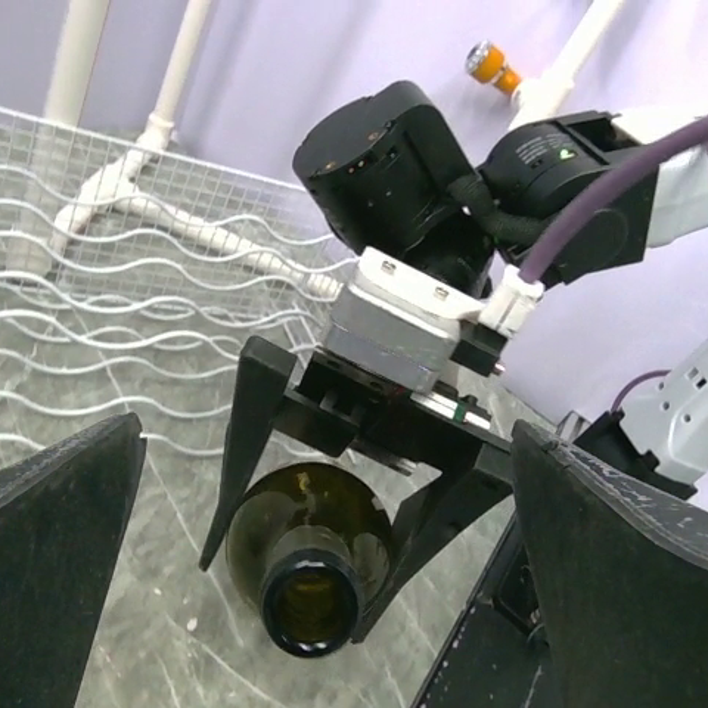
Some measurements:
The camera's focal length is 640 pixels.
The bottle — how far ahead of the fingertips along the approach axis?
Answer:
4.3 cm.
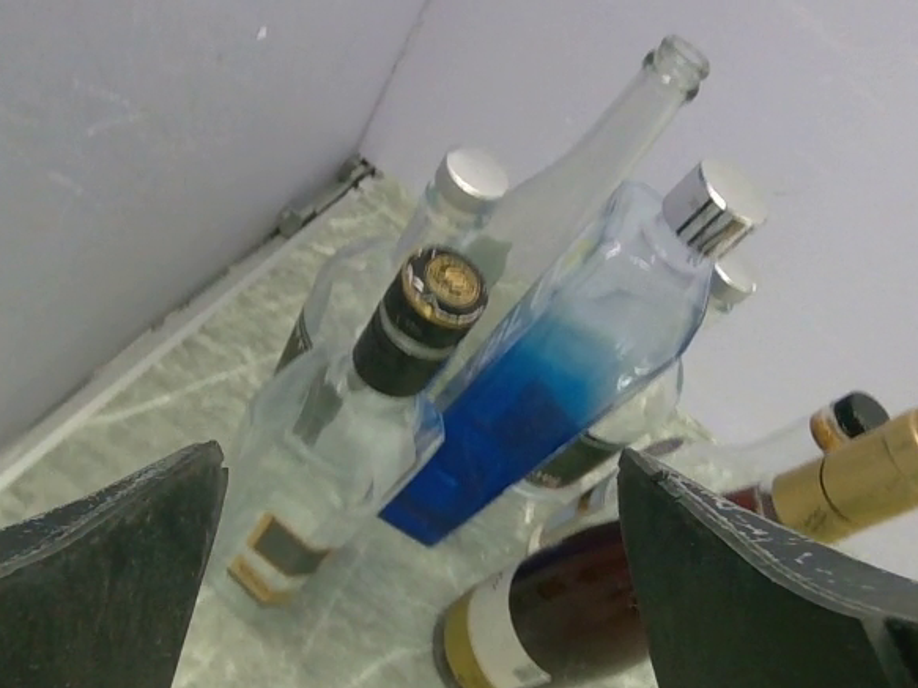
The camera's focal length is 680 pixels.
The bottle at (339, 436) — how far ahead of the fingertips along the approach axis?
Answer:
6.2 cm.
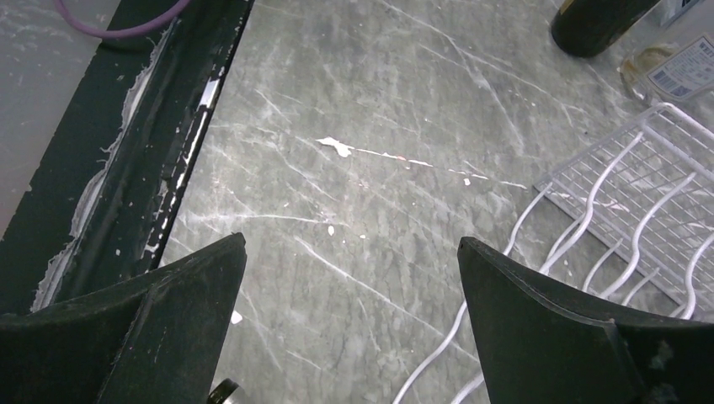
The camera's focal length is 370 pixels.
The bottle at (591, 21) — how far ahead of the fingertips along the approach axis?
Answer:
31.4 cm.
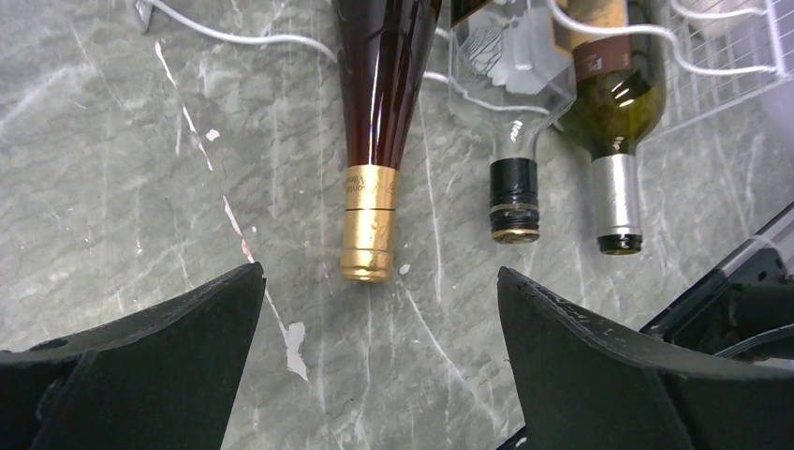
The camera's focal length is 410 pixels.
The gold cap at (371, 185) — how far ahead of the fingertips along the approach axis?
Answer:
7.7 cm.
